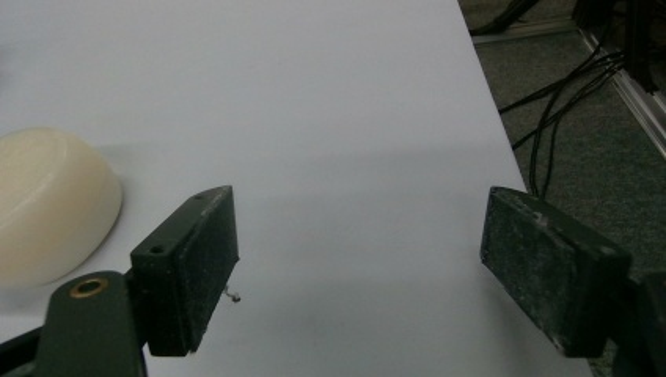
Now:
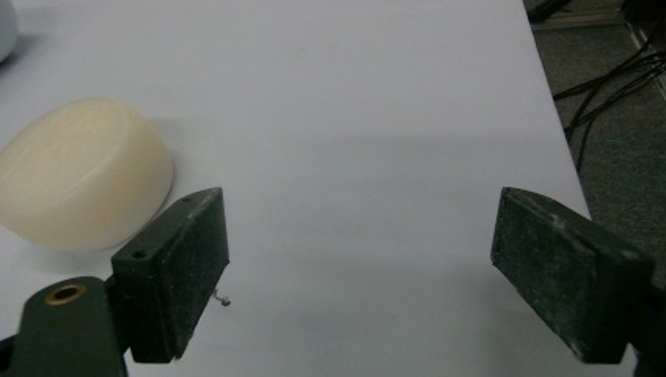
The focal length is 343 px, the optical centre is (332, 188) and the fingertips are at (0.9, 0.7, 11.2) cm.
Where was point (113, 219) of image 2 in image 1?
[53, 249]
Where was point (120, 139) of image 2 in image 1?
[56, 166]
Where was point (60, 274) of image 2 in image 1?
[4, 313]
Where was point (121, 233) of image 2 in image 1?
[63, 266]
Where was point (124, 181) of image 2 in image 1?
[63, 209]
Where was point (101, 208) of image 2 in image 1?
[37, 239]
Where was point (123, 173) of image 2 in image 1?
[61, 201]
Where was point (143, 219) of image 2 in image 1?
[87, 249]
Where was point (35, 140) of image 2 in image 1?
out of view
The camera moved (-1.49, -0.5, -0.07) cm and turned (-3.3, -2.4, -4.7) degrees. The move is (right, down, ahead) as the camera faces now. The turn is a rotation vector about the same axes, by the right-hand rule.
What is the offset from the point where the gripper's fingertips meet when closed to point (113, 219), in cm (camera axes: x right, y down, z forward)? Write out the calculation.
In image 1: (53, 249)
Lens distortion: small
Corrected for the turn = (53, 249) rotated by (3.3, 2.4, 4.7) degrees = (75, 206)
Parallax in x = 75 - 113 = -38 px
Pixels from centre = 75 - 332 = -257 px
Depth = (focal length * move right - pixels from centre * move ahead) / parallax = (343 * (-1.49) - (-257) * (-0.07)) / (-38) = (-511.07 - 17.99) / (-38) = -529.06 / (-38) = 13.9 cm
Right of the camera = (x - centre x) * depth / focal length = (113 - 332) * 13.9 / 343 = -8.9 cm
Down from the camera = (y - centre y) * depth / focal length = (219 - 188) * 13.9 / 343 = 1.3 cm
From the fingertips = (right, down, depth) - fingertips = (-8.9, 1.3, 13.9) - (0.9, 0.7, 11.2) = (-9.8, 0.6, 2.7) cm
If I closed now, would that point be between the fingertips? no
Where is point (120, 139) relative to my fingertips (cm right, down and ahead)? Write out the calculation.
In image 1: (56, 166)
Lens distortion: small
Corrected for the turn = (56, 166) rotated by (3.3, 2.4, 4.7) degrees = (80, 126)
Parallax in x = 80 - 120 = -40 px
Pixels from centre = 80 - 332 = -252 px
Depth = (focal length * move right - pixels from centre * move ahead) / parallax = (343 * (-1.49) - (-252) * (-0.07)) / (-40) = (-511.07 - 17.64) / (-40) = -528.71 / (-40) = 13.2 cm
Right of the camera = (x - centre x) * depth / focal length = (120 - 332) * 13.2 / 343 = -8.2 cm
Down from the camera = (y - centre y) * depth / focal length = (139 - 188) * 13.2 / 343 = -1.9 cm
From the fingertips = (right, down, depth) - fingertips = (-8.2, -1.9, 13.2) - (0.9, 0.7, 11.2) = (-9.1, -2.6, 2.0) cm
If I closed now, would that point be between the fingertips? no
